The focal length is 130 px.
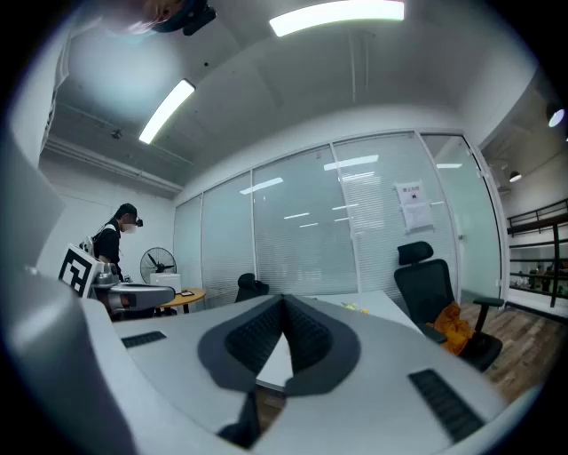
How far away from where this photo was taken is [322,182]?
138.4 cm

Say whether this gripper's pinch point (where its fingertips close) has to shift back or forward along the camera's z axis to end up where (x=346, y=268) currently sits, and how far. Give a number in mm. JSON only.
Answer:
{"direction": "forward", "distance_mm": 1062}

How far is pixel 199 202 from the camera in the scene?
214.7cm

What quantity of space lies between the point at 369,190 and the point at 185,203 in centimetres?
314.4

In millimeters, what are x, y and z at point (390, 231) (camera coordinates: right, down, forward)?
(979, 38, 1068)

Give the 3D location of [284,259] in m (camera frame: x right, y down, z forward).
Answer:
(-0.019, 0.338, 1.408)

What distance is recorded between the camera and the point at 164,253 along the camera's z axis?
1.97 metres

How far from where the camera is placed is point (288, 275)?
4.464 feet

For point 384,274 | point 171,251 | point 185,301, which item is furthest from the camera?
point 171,251

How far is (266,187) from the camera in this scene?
5.370 feet

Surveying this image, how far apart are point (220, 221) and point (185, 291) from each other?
1107 millimetres

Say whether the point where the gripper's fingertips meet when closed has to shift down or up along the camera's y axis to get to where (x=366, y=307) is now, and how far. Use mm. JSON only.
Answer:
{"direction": "down", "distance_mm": 492}

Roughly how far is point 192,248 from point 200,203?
2.605 feet

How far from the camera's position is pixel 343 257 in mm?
1197

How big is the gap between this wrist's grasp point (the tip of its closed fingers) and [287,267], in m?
1.33

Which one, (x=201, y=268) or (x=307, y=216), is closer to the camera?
(x=307, y=216)

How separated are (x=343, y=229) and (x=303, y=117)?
5.566ft

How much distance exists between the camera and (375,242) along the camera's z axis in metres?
1.11

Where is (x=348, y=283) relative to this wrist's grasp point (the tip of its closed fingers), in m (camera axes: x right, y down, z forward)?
(0.589, 0.477, 1.032)

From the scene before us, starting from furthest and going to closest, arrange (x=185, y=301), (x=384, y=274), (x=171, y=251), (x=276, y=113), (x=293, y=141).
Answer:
(x=171, y=251) → (x=276, y=113) → (x=293, y=141) → (x=185, y=301) → (x=384, y=274)

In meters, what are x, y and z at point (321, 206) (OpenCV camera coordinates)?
(0.366, -0.215, 1.349)

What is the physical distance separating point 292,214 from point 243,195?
0.78m

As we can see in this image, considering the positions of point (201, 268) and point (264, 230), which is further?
point (201, 268)

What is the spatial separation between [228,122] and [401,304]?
12.297ft

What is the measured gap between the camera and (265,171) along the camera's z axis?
1.69 m

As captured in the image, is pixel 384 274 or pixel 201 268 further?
pixel 201 268

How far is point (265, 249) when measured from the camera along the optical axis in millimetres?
1506
